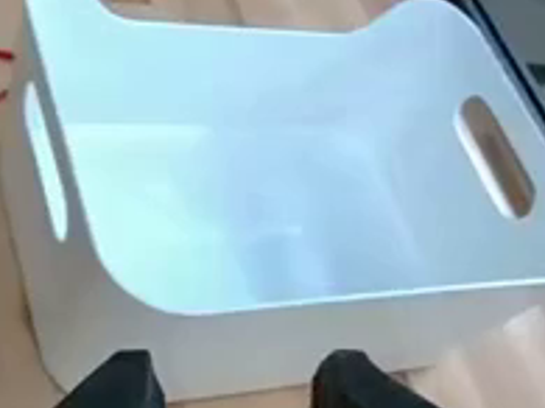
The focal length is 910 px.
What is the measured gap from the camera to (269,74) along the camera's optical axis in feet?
1.274

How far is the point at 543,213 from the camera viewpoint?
1.177 feet

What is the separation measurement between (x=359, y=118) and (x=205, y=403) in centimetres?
16.4

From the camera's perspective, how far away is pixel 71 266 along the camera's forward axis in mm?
264

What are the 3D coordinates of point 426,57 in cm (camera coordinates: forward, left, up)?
(40.2, -6.4, 6.2)

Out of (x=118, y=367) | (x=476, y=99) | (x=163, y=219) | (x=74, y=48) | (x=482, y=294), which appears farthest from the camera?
(x=476, y=99)

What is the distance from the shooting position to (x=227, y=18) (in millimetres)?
461

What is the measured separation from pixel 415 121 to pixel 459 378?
113mm

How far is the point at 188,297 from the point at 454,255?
0.119m

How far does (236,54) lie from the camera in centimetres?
37.1

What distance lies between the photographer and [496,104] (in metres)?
0.381

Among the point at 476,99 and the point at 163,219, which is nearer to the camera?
the point at 163,219

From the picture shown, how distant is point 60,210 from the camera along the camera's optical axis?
0.274 m

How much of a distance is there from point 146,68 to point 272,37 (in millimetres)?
53

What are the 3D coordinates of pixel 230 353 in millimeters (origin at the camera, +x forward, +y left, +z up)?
(284, 14, -47)

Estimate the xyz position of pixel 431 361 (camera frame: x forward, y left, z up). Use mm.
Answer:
(376, -63, -64)

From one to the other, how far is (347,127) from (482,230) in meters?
0.084

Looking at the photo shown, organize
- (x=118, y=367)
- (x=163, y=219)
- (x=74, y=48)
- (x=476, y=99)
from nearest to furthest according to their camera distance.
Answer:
(x=118, y=367), (x=74, y=48), (x=163, y=219), (x=476, y=99)

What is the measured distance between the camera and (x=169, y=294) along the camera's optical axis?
0.340 m

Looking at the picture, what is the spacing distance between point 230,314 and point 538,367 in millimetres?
208

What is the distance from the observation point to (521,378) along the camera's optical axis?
0.402 metres

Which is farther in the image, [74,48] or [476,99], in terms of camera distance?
[476,99]
